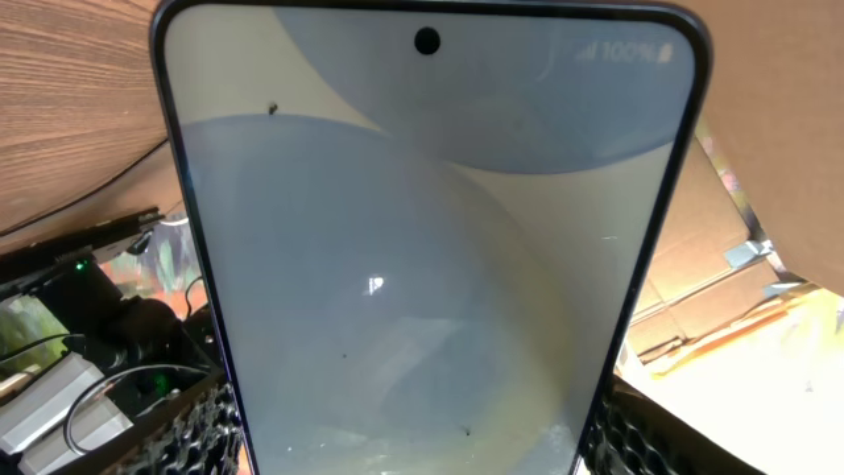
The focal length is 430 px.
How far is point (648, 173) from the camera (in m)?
0.064
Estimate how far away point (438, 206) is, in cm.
6.7
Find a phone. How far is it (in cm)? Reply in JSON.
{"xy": [429, 145], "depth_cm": 6.3}
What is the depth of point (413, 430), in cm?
9.0
